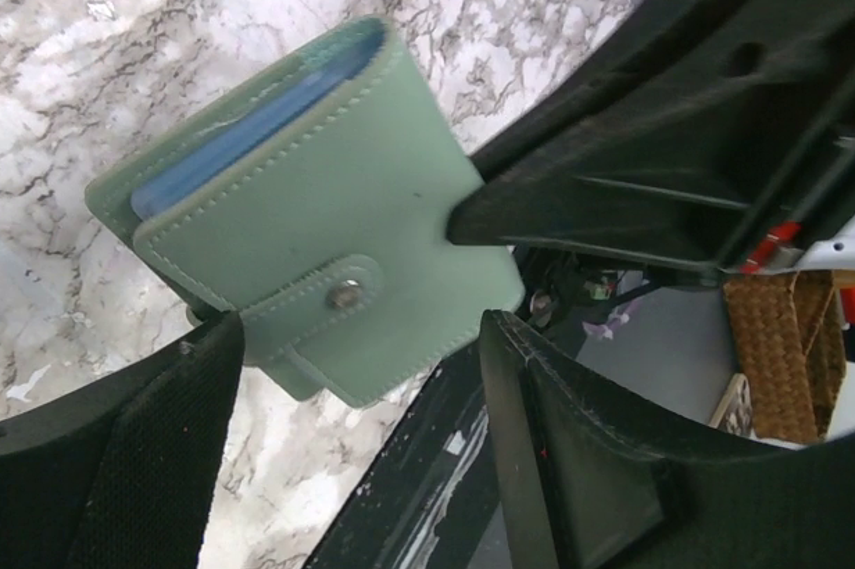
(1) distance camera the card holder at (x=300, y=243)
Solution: Somewhere near 14.9 cm.
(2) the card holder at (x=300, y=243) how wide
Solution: Best guess: 7.3 cm.
